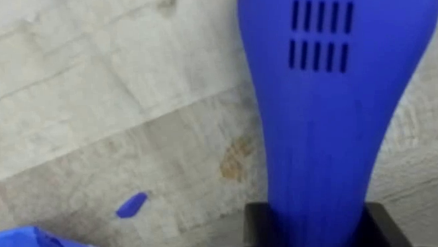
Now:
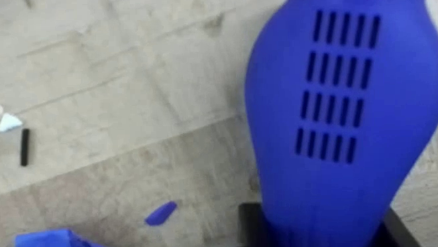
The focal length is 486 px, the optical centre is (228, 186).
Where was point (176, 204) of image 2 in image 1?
[146, 195]
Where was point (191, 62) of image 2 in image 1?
[147, 45]
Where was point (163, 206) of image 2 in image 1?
[133, 198]
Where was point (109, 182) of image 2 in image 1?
[75, 176]
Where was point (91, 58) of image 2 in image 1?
[43, 47]
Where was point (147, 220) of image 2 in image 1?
[118, 213]
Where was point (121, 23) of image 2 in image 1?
[70, 9]
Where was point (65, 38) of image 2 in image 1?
[14, 28]
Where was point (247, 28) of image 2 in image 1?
[204, 6]
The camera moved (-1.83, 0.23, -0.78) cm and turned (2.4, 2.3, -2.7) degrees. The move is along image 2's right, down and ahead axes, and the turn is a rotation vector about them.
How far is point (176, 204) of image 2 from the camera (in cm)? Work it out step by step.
In image 1: (146, 195)
Lens distortion: small
Without the rotation = (146, 195) rotated by (-2.4, -2.3, 2.7) degrees = (125, 211)
Disparity in x = 125 − 176 = -51 px
Pixels from centre = 125 − 228 = -103 px
Depth = (focal length × move right − pixels from centre × move ahead) / disparity = (486 × (-1.83) − (-103) × (-0.78)) / (-51) = (-889.38 − 80.34) / (-51) = -969.72 / (-51) = 19.0 cm
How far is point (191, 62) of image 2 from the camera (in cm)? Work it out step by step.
In image 1: (147, 45)
Lens distortion: small
Without the rotation = (147, 45) rotated by (-2.4, -2.3, 2.7) degrees = (134, 62)
Disparity in x = 134 − 191 = -57 px
Pixels from centre = 134 − 228 = -94 px
Depth = (focal length × move right − pixels from centre × move ahead) / disparity = (486 × (-1.83) − (-94) × (-0.78)) / (-57) = (-889.38 − 73.32) / (-57) = -962.7 / (-57) = 16.9 cm
